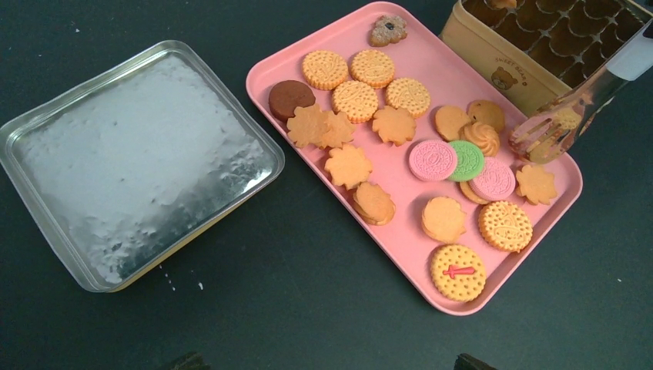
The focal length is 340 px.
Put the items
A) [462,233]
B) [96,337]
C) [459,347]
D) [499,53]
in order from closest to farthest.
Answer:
[96,337], [459,347], [462,233], [499,53]

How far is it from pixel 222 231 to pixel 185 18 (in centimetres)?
24.8

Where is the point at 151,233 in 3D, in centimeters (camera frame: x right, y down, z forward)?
(-14.3, 3.7, 26.8)

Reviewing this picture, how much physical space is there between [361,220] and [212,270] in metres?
0.128

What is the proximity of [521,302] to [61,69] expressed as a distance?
0.479m

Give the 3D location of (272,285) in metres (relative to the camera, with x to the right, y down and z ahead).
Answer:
(-0.045, 0.079, 0.269)

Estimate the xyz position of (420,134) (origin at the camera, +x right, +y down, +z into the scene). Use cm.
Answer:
(9.1, -5.3, 33.7)

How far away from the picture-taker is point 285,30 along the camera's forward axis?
374mm

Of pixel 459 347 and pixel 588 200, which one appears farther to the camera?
pixel 588 200

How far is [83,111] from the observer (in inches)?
11.89

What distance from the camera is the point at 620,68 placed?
234 mm

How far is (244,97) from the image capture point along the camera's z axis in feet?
1.095

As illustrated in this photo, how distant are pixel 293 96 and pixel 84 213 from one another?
0.667ft

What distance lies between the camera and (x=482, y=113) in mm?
348

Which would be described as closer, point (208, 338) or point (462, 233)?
point (208, 338)

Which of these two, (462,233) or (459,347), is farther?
(462,233)

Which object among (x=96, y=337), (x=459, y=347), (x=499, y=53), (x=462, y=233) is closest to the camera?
(x=96, y=337)

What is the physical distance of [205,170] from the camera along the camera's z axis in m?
0.294

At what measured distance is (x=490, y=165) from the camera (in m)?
0.320

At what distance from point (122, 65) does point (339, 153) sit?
22.5cm

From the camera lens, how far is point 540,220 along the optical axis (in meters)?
0.315

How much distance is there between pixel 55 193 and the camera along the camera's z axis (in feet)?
0.893

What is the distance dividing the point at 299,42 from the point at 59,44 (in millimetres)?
240
